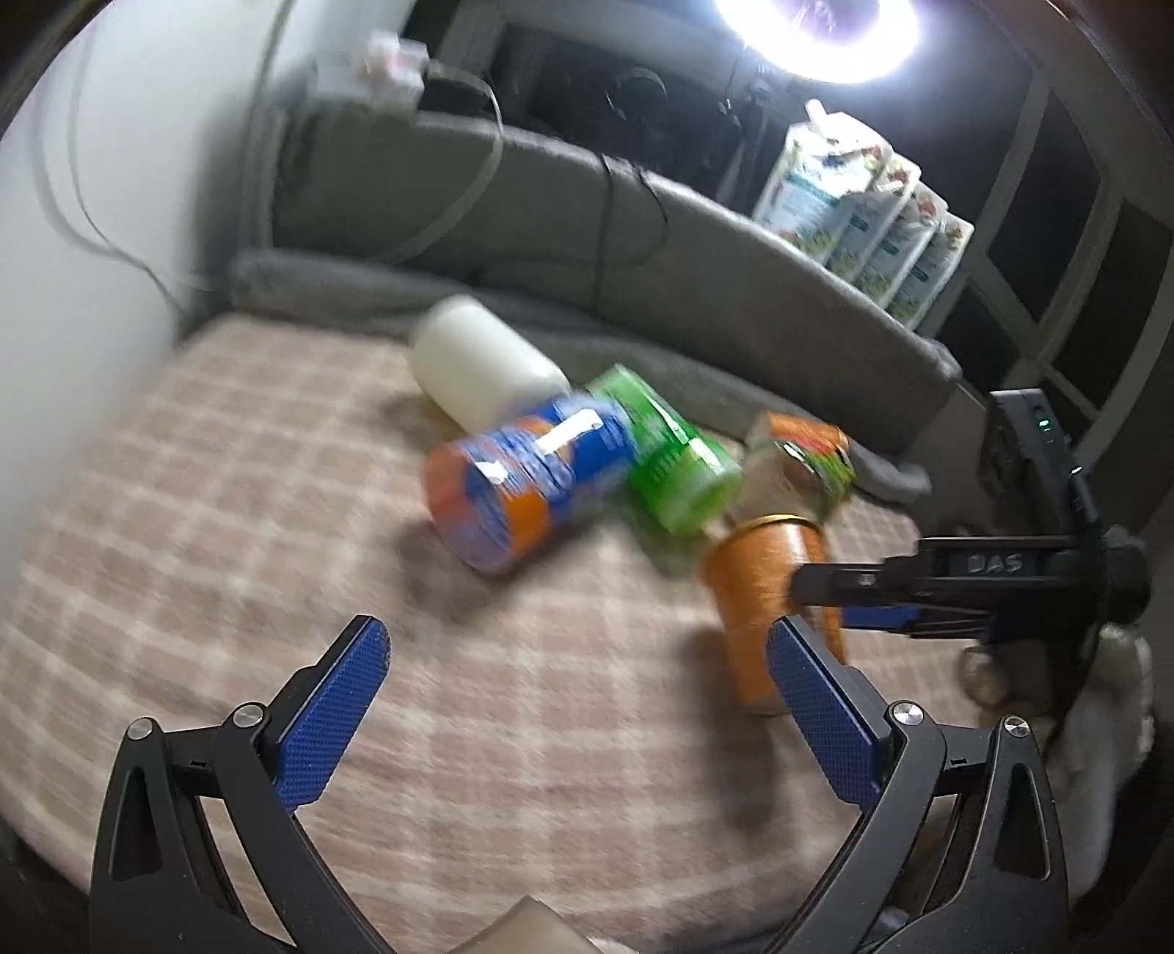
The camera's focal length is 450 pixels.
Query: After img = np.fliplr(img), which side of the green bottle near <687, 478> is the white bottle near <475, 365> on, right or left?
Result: right
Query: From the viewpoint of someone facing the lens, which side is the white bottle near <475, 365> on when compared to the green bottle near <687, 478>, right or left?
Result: right
